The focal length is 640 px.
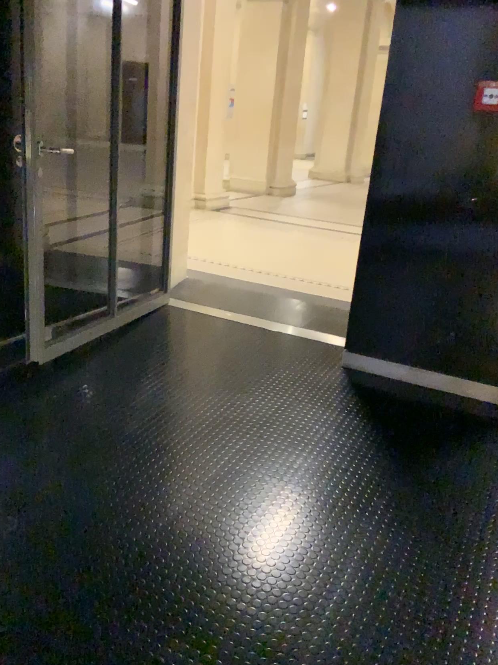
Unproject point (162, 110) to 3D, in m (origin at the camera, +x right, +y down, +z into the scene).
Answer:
(-0.53, -1.37, 3.90)

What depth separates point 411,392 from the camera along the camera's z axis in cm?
335

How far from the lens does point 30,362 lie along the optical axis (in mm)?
3209

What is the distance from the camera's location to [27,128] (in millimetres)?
2838

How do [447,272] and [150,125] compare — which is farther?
[150,125]

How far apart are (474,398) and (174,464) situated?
1581 mm

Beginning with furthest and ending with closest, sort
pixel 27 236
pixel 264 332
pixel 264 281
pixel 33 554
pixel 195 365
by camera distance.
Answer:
1. pixel 264 281
2. pixel 264 332
3. pixel 195 365
4. pixel 27 236
5. pixel 33 554

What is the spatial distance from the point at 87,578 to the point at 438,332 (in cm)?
214

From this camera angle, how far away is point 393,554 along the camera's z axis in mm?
2179

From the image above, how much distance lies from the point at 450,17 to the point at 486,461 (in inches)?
79.0

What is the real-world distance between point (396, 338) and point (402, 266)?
40 centimetres

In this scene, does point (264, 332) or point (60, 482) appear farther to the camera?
point (264, 332)

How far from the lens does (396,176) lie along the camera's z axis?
3.22 m

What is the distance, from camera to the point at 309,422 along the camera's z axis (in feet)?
9.84

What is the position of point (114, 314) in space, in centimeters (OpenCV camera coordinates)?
(-79, -11, 375)

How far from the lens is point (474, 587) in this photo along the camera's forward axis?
207 centimetres

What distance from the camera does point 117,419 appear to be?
9.44ft

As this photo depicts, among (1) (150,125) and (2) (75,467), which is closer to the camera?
(2) (75,467)

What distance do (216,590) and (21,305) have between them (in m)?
1.78

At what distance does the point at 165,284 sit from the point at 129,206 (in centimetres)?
80

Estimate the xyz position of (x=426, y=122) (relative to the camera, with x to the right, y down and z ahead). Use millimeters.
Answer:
(859, -1016, 3079)

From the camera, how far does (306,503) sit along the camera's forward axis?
242cm

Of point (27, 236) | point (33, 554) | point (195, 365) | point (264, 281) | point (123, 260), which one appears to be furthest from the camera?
point (264, 281)
